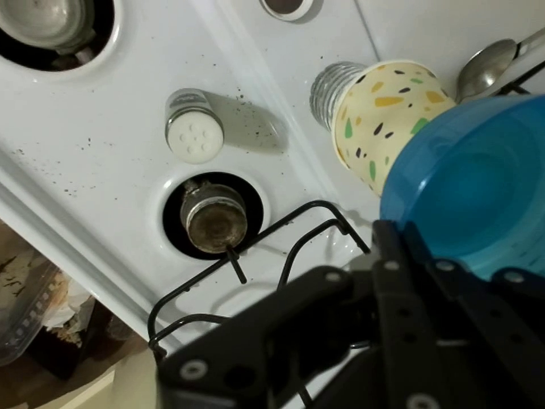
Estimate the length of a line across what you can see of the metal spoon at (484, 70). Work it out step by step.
Actual size ≈ 3.3 cm
Edge pixels: (471, 57), (495, 81)
Apparent size = √((495 - 471)² + (81 - 57)²) = 34 px
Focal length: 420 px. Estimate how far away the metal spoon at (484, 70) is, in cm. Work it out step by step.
Depth = focal length × actual size / apparent size = 420 × 3.3 / 34 = 40.8 cm
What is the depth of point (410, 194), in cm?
15.6
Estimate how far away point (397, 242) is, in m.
0.15
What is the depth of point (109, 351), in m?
0.60
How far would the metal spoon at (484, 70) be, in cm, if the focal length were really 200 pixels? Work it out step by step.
Depth = focal length × actual size / apparent size = 200 × 3.3 / 34 = 19.4 cm
